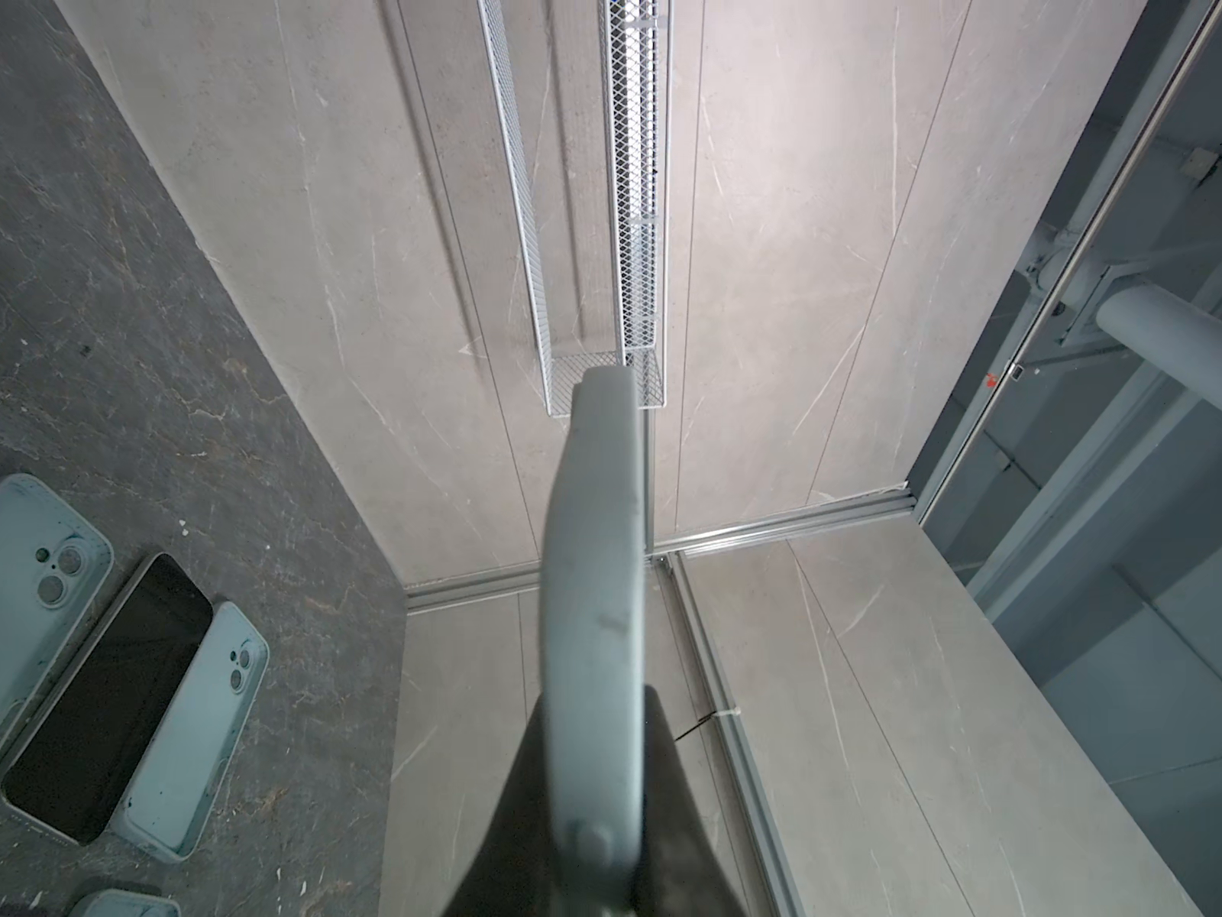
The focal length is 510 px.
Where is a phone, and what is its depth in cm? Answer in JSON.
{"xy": [72, 762], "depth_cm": 27.7}
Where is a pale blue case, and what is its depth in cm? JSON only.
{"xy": [163, 810], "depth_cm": 33.2}
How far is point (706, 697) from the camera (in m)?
0.776
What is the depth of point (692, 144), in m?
0.512
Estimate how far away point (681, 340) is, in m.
0.663
